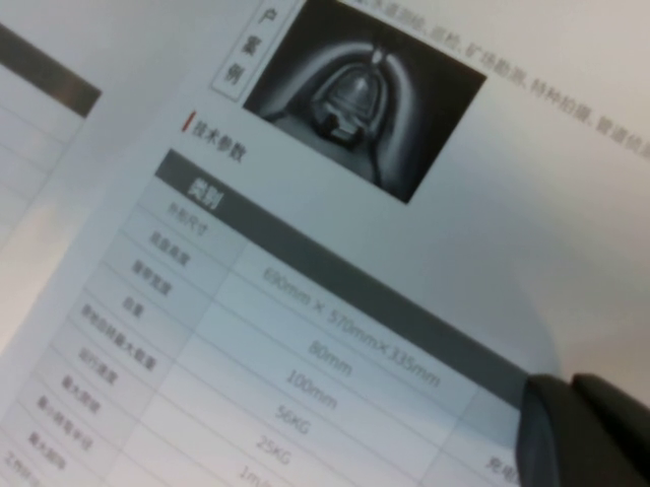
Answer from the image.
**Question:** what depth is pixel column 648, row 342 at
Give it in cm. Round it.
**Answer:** 13 cm

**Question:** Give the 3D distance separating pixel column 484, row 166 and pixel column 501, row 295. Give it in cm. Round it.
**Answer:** 3 cm

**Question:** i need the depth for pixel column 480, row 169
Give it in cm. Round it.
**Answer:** 13 cm

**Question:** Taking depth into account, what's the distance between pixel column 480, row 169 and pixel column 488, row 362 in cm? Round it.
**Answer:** 4 cm

